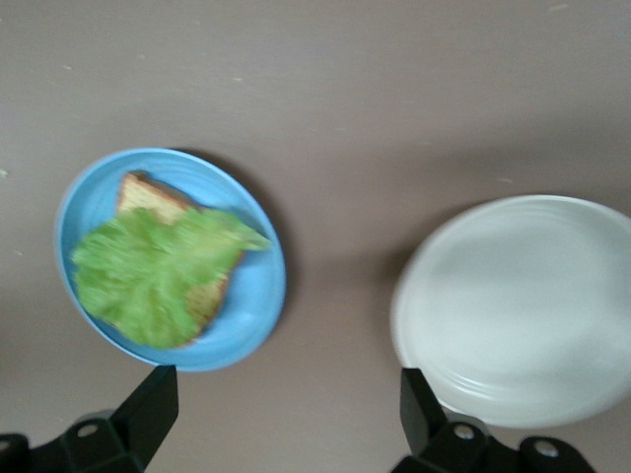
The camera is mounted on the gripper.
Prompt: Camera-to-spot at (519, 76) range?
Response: Looks like 25.3 centimeters.

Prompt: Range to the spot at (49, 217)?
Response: It's 34.8 centimeters away.

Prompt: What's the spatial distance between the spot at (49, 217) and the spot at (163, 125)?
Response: About 14.8 centimeters apart.

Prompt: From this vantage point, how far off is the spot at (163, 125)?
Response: The camera is 30.4 centimeters from the spot at (163, 125).

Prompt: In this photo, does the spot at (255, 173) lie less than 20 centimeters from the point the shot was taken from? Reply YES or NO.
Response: NO

